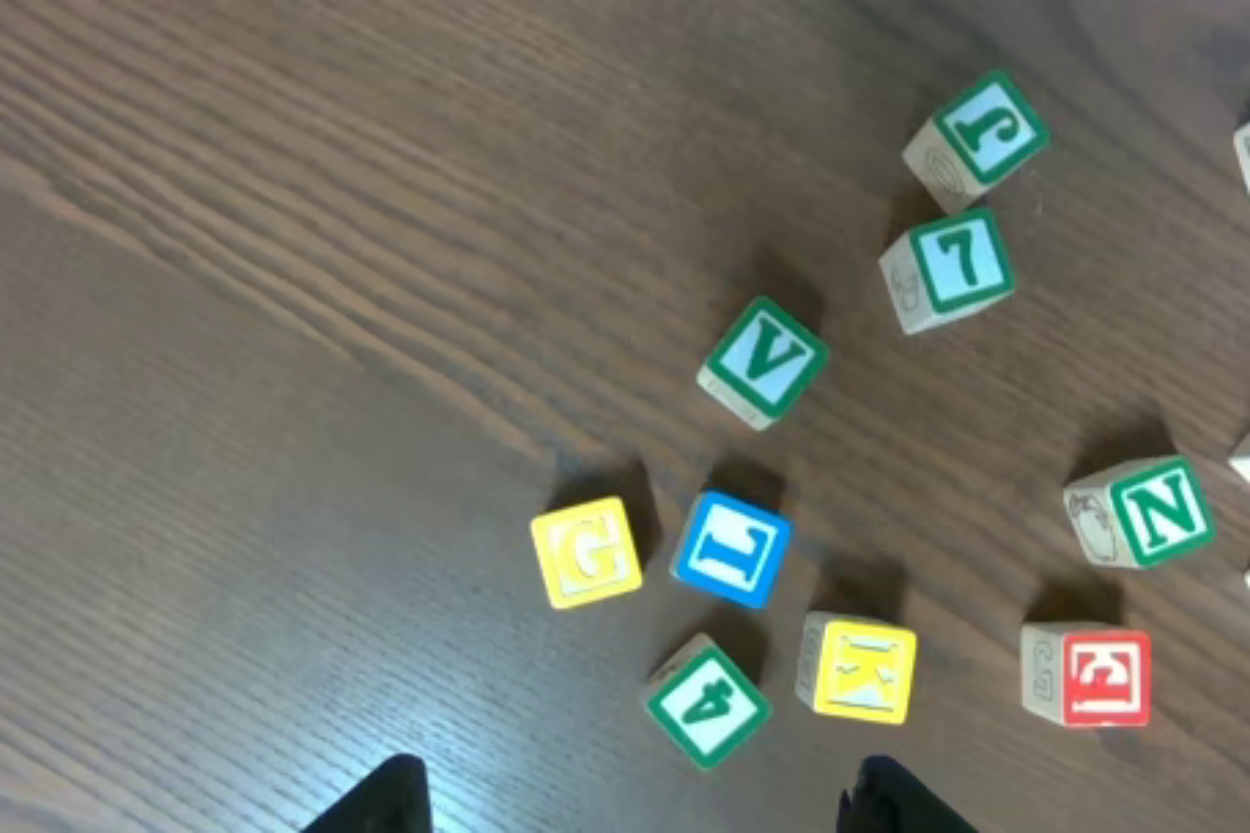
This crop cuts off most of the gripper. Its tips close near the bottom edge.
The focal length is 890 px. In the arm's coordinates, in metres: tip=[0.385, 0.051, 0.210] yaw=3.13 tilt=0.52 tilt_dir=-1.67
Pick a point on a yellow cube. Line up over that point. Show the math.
Yellow cube: pixel (585, 549)
Going straight down, the gripper lands at: (596, 627)
Gap right in the image ≈ -0.004 m
Gap up in the image ≈ 0.028 m
Image right, in the arm's axes = (cos(yaw), sin(yaw)) = (cos(3.13), sin(3.13)) = (-1.000, 0.012)
Image up, in the arm's axes = (-sin(yaw), cos(yaw)) = (-0.012, -1.000)
Move = gap right × image right + gap up × image up = -0.004 × (-1.000, 0.012) + 0.028 × (-0.012, -1.000) = (0.004, -0.028) m
Goal = tip + move = (0.385, 0.051) + (0.004, -0.028) = (0.389, 0.023) m
Distance to move = √(0.004² + (-0.028)²) = 0.028 m
Lined up already (within 0.02 m)? 0.028 ≥ 0.02, so no
